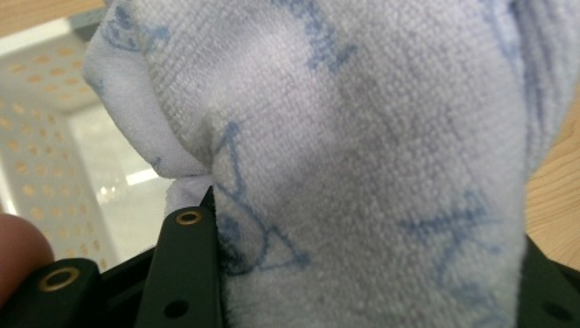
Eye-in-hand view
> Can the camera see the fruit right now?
no
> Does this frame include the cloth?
yes
